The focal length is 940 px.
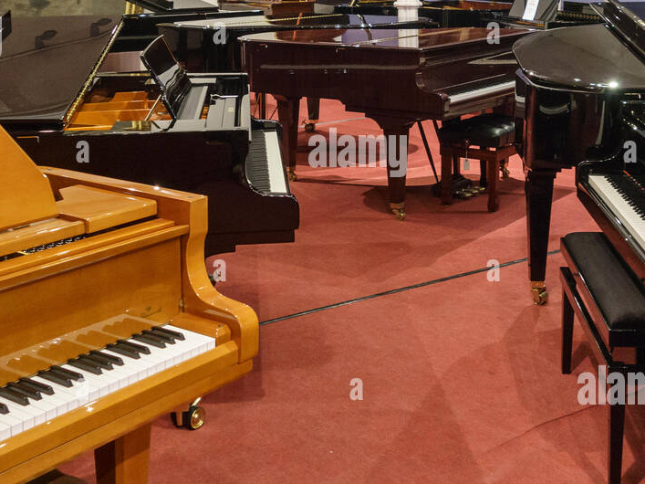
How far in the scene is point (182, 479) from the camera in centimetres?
282

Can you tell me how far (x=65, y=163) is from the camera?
301 cm

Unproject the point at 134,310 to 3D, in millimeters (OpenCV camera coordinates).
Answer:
(-397, 143, 2024)

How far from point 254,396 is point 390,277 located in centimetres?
143

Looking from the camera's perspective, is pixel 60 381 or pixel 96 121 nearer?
pixel 60 381

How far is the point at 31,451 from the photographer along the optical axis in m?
1.69

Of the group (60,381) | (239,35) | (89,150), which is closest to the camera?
(60,381)

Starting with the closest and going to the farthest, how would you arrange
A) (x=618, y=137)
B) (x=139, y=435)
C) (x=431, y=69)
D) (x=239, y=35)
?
(x=139, y=435), (x=618, y=137), (x=431, y=69), (x=239, y=35)

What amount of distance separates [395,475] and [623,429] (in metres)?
0.68

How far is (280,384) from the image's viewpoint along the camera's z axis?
346cm

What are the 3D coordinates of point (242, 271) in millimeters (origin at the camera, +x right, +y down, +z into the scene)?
(-405, 148, 4813)

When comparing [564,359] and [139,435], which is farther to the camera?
[564,359]

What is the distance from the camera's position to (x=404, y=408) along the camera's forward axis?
10.7ft

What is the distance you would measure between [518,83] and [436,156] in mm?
3121

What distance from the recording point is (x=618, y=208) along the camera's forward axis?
122 inches

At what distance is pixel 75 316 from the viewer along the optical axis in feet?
6.28

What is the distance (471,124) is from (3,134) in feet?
13.5

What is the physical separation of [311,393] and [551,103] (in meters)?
1.49

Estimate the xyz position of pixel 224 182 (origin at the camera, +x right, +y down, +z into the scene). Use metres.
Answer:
(-0.32, -0.19, 3.07)

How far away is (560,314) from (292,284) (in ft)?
4.18

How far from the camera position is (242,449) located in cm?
299

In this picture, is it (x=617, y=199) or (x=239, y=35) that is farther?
(x=239, y=35)

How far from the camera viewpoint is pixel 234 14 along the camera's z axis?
304 inches
